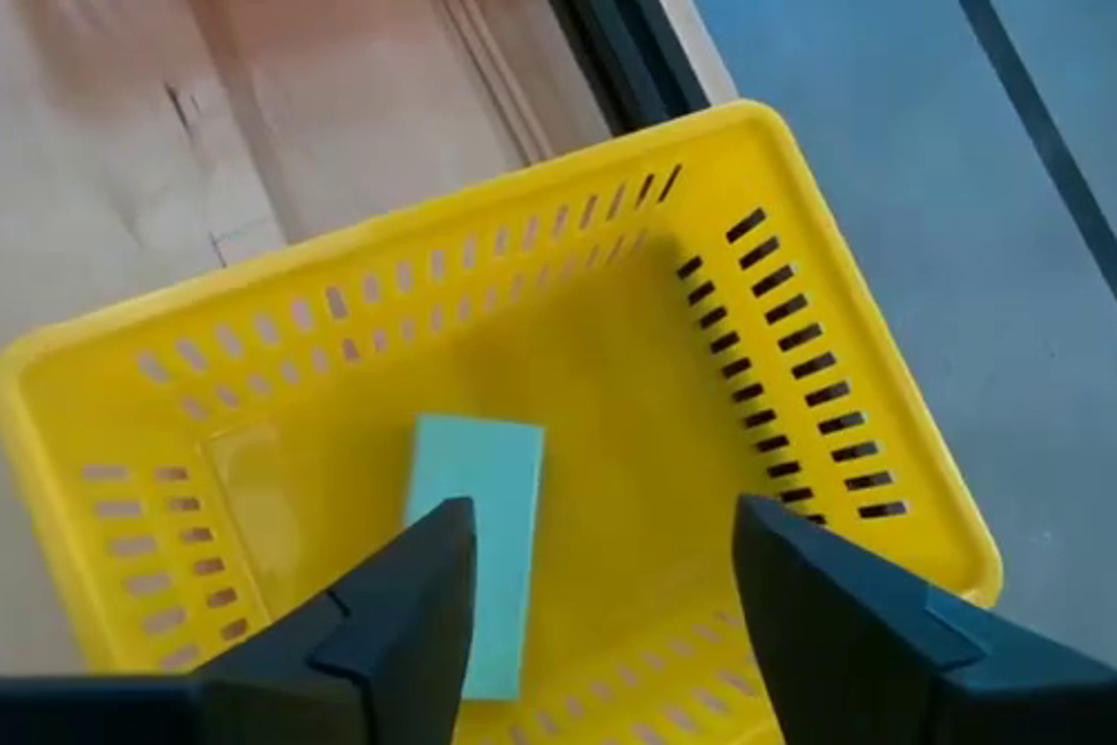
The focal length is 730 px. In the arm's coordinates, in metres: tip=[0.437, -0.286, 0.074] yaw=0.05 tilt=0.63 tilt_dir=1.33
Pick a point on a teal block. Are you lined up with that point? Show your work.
Teal block: pixel (478, 456)
Spot straight below the gripper: (539, 547)
Error right in the image ≈ -0.014 m
Error up in the image ≈ 0.020 m
Image right, in the arm's axes = (cos(yaw), sin(yaw)) = (cos(0.05), sin(0.05)) = (0.999, 0.050)
Image up, in the arm's axes = (-sin(yaw), cos(yaw)) = (-0.050, 0.999)
Move = error right × image right + error up × image up = -0.014 × (0.999, 0.050) + 0.020 × (-0.050, 0.999) = (-0.015, 0.019) m
New position = tip + move = (0.437, -0.286) + (-0.015, 0.019) = (0.422, -0.267) m
Length of the move = √((-0.015)² + 0.019²) = 0.024 m
Lined up (within 0.02 m)? 0.024 ≥ 0.02, so no
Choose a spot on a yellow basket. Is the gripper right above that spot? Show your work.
Yellow basket: pixel (616, 300)
Spot straight below the gripper: (539, 547)
Error right in the image ≈ 0.023 m
Error up in the image ≈ 0.066 m
Image right, in the arm's axes = (cos(yaw), sin(yaw)) = (cos(0.05), sin(0.05)) = (0.999, 0.050)
Image up, in the arm's axes = (-sin(yaw), cos(yaw)) = (-0.050, 0.999)
Move = error right × image right + error up × image up = 0.023 × (0.999, 0.050) + 0.066 × (-0.050, 0.999) = (0.020, 0.067) m
New position = tip + move = (0.437, -0.286) + (0.020, 0.067) = (0.457, -0.219) m
Length of the move = √(0.020² + 0.067²) = 0.070 m
Lined up (within 0.02 m)? 0.070 ≥ 0.02, so no
